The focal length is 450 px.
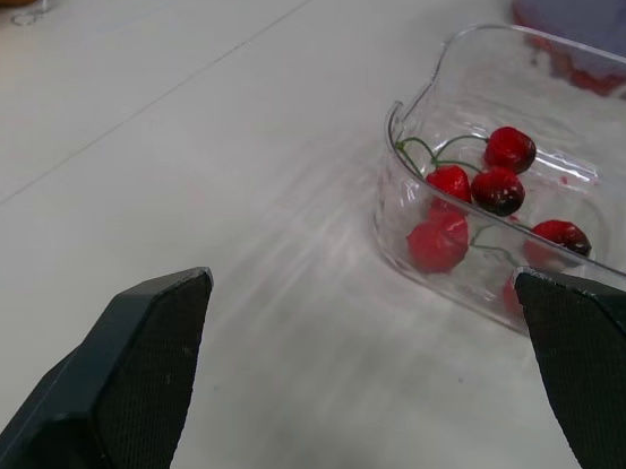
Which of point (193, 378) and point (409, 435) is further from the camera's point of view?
point (409, 435)

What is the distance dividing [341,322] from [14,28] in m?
0.34

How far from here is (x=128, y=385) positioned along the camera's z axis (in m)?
0.06

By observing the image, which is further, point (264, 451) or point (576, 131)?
point (576, 131)

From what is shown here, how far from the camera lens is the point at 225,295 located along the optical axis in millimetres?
218

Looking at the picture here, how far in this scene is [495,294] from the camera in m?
0.23

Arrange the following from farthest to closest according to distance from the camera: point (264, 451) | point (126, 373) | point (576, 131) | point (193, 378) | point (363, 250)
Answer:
point (576, 131) → point (363, 250) → point (264, 451) → point (193, 378) → point (126, 373)

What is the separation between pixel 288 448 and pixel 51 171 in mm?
204

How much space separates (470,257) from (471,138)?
11.3 centimetres

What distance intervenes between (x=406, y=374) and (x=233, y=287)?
0.09 m

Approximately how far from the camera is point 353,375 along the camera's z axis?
19.9 cm

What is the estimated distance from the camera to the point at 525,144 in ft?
0.90

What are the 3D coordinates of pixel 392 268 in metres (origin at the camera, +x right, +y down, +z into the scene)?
(0.041, 0.018, 0.232)

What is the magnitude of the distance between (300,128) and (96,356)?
0.813 ft

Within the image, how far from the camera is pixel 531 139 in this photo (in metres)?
0.28

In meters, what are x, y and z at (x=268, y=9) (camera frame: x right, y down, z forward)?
(-0.038, -0.193, 0.386)

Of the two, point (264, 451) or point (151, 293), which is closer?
point (151, 293)

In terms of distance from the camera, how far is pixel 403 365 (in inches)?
8.04

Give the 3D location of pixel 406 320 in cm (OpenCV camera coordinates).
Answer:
(4.7, 4.3, 21.9)

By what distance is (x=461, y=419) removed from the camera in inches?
7.50

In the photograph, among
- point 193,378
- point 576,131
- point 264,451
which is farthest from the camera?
point 576,131

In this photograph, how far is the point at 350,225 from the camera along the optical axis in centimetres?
24.6

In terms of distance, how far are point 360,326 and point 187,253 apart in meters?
0.10
